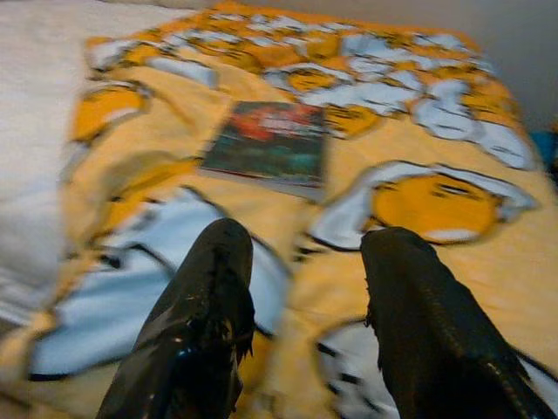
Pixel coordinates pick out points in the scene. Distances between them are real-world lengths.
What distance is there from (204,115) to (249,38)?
53.0cm

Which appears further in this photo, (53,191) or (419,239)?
(53,191)

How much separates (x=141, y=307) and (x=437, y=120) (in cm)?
50.4

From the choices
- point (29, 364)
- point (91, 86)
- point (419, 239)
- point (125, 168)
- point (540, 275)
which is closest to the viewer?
point (419, 239)

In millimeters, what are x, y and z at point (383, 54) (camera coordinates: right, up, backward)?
(270, 391, -900)

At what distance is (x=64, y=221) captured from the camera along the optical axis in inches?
14.83

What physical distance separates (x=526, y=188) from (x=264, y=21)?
0.978m

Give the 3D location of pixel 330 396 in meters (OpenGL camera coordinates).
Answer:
(0.044, -0.152, -0.292)

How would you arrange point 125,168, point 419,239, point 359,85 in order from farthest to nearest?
point 359,85, point 125,168, point 419,239

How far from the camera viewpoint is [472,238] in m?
0.353

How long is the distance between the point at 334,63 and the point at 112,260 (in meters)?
0.702

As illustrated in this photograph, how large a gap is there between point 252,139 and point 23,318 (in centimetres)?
34.5

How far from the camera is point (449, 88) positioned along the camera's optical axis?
2.243 ft

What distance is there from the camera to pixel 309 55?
836mm

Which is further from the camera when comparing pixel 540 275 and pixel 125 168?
pixel 125 168

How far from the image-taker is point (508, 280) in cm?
31.9

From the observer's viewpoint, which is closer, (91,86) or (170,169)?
(170,169)

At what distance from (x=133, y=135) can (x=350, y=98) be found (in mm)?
377

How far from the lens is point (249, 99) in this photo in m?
0.544

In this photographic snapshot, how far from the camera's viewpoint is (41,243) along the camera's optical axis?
40.1cm

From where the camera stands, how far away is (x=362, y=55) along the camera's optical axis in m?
0.887

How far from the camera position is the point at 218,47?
2.778 feet

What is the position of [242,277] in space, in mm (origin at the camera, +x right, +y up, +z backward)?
(-8, -16, -83)
